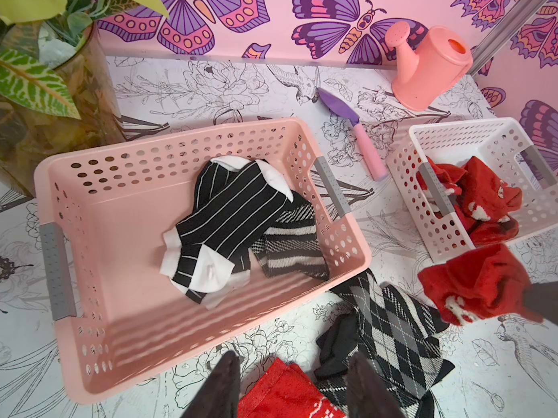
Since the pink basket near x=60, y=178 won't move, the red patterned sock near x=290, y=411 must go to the left in the image to meet it.
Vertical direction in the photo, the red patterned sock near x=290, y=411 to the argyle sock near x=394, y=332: up.
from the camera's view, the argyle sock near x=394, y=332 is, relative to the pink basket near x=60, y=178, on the right.
